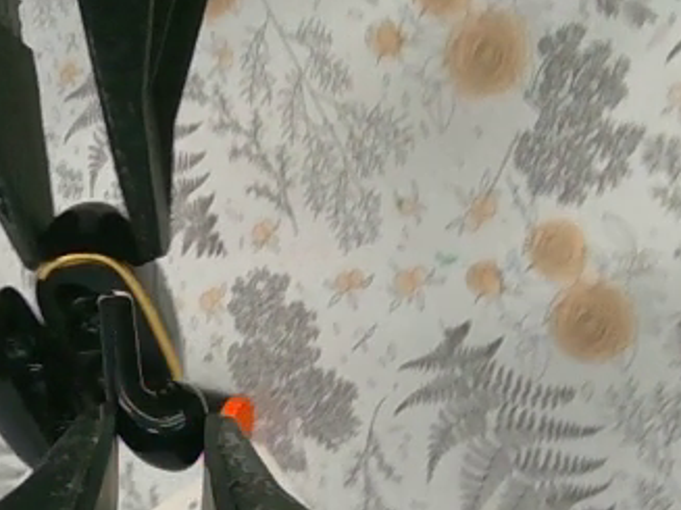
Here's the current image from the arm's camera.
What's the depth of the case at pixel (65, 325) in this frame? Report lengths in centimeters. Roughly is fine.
18 cm
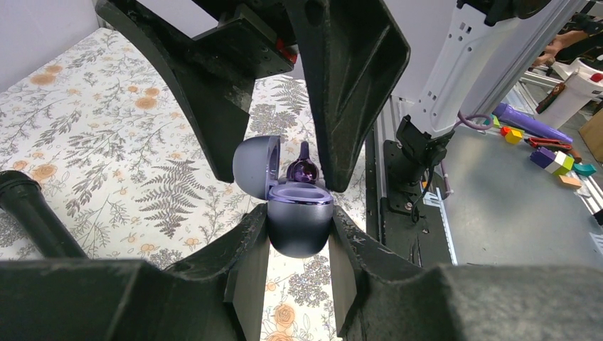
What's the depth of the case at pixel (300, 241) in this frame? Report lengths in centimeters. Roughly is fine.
12 cm
